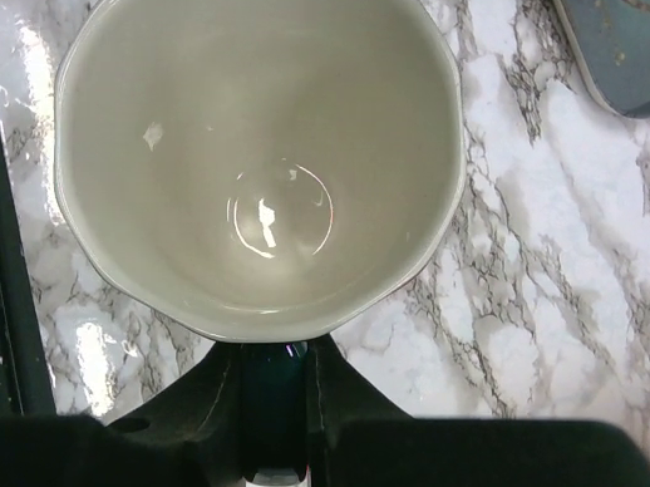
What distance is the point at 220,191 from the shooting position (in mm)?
130

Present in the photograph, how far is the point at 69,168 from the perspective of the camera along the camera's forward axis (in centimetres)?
9.3

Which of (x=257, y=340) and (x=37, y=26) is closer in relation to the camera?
(x=257, y=340)

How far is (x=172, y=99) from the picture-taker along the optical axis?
0.117m

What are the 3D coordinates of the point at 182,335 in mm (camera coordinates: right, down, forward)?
(-97, 63, 328)

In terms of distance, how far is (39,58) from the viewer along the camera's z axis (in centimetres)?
30.7

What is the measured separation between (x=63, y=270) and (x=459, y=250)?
28.1cm

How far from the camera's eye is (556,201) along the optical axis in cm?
40.2

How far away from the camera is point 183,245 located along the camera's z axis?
0.119 meters

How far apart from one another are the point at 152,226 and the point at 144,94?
0.098 ft

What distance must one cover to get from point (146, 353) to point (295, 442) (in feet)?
0.809

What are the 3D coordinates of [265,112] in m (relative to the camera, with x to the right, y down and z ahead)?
(-0.016, -0.034, 0.129)

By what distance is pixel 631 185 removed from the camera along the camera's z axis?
0.421 metres

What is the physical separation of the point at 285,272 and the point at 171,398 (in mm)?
52

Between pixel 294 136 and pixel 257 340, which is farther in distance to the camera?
pixel 294 136

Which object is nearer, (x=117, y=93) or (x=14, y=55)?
(x=117, y=93)

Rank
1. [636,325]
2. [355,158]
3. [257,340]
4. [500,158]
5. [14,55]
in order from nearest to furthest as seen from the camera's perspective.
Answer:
1. [257,340]
2. [355,158]
3. [14,55]
4. [500,158]
5. [636,325]

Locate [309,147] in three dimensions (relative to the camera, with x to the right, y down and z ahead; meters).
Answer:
(-0.004, -0.025, 0.132)

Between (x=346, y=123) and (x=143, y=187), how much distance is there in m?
0.051

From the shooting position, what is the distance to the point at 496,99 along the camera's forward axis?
0.389 metres

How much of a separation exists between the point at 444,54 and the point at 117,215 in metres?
0.074

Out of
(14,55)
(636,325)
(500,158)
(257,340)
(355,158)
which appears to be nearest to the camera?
(257,340)

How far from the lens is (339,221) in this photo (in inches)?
5.13
